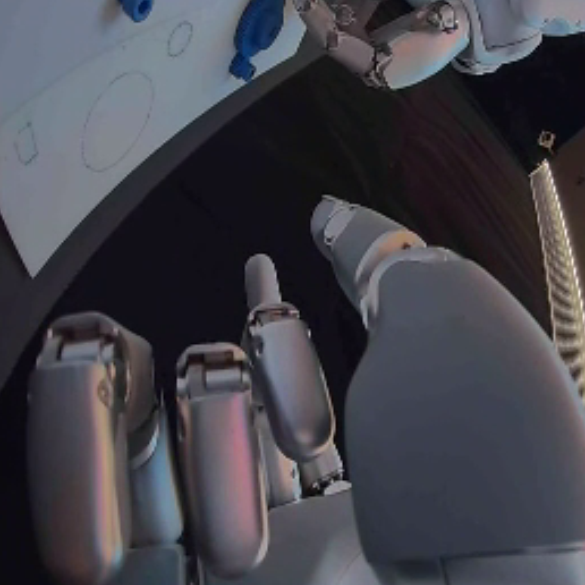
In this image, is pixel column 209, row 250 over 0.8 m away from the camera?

No.

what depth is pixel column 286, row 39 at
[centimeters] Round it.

35 cm.

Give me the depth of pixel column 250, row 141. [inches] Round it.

17 in.

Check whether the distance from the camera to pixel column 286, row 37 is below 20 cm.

No.

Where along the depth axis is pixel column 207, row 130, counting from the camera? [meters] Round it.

0.38 m.

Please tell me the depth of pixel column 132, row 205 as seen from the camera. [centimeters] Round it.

31 cm.

